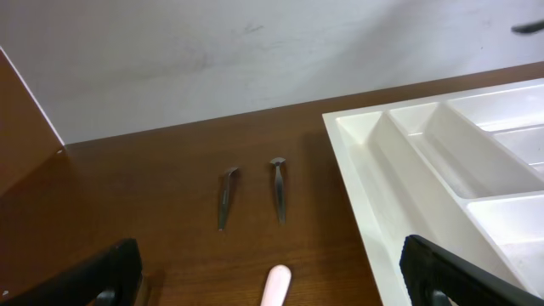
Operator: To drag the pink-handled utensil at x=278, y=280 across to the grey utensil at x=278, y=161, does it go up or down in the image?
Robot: up
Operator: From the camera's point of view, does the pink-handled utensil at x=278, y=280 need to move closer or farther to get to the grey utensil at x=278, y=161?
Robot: farther
